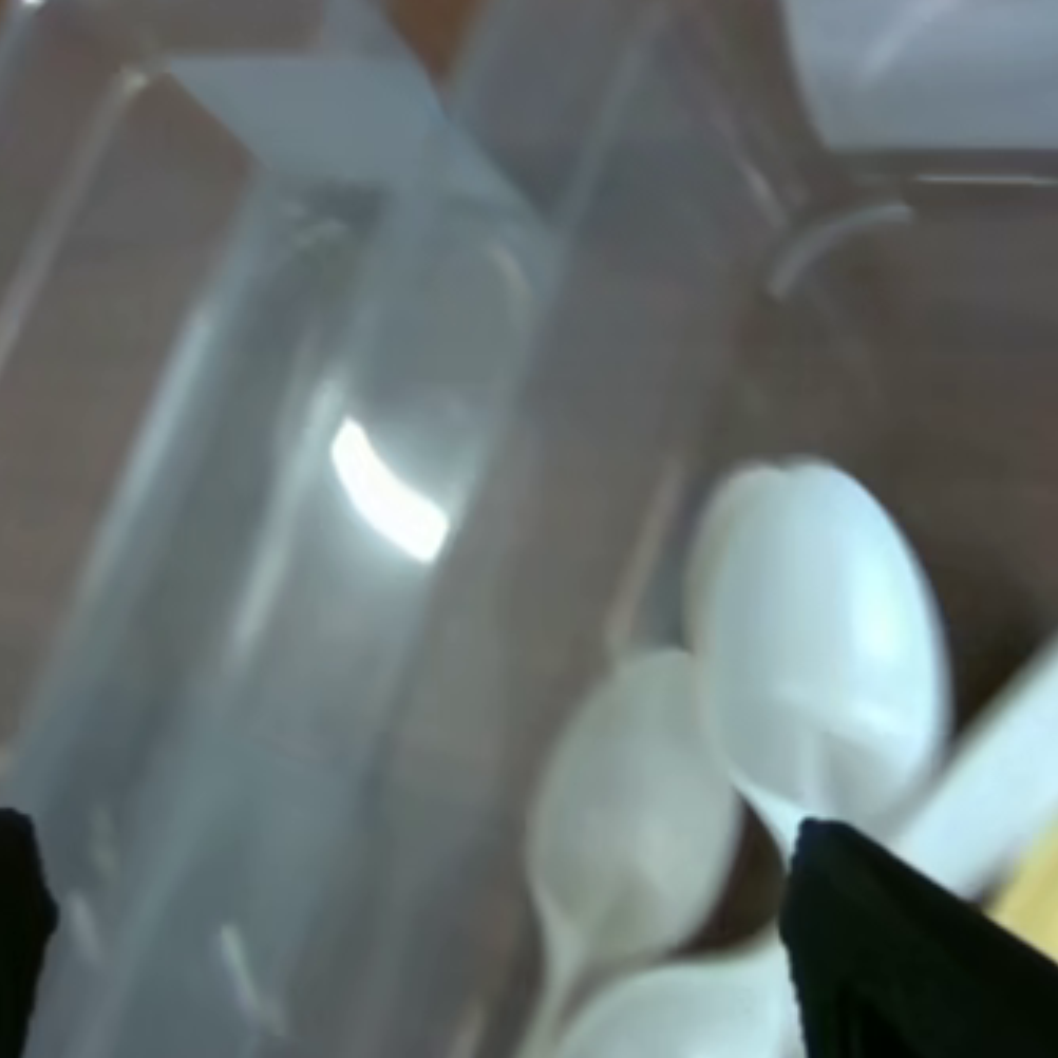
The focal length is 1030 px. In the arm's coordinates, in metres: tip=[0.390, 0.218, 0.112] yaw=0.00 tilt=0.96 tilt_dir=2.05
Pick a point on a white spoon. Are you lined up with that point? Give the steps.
White spoon: pixel (631, 837)
Spot straight below the gripper: (756, 884)
Gap right in the picture ≈ -0.022 m
Gap up in the picture ≈ 0.008 m
Picture right, in the arm's axes = (cos(yaw), sin(yaw)) = (cos(0.00), sin(0.00)) = (1.000, 0.000)
Picture up, in the arm's axes = (-sin(yaw), cos(yaw)) = (0.000, 1.000)
Move = gap right × picture right + gap up × picture up = -0.022 × (1.000, 0.000) + 0.008 × (0.000, 1.000) = (-0.022, 0.008) m
Target = tip + move = (0.390, 0.218) + (-0.022, 0.008) = (0.368, 0.226) m
Length of the move = √((-0.022)² + 0.008²) = 0.023 m
Lined up (within 0.02 m)? 0.023 ≥ 0.02, so no
